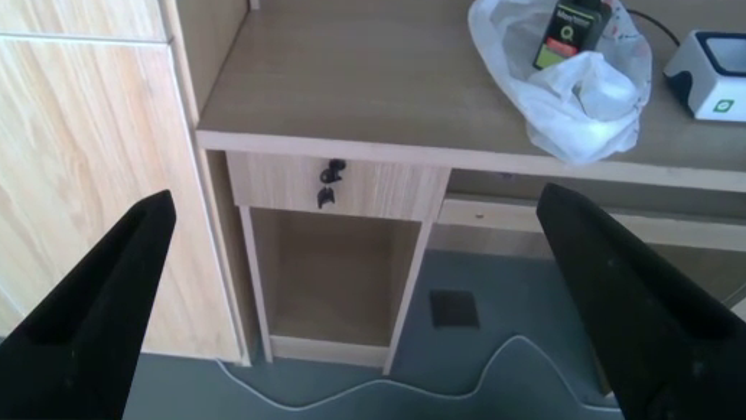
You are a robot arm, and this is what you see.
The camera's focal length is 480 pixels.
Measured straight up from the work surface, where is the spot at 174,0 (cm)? ~13.9 cm
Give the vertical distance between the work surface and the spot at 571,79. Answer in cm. ~7.9 cm
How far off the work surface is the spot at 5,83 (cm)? ~5.2 cm
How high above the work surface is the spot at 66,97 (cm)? ~3.8 cm
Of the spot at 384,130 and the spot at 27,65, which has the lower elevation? The spot at 384,130
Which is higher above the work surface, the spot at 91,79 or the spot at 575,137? The spot at 91,79
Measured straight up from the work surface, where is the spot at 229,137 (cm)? ~0.0 cm
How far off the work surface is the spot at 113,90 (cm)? ~5.0 cm
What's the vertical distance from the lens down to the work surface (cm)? ~36.5 cm
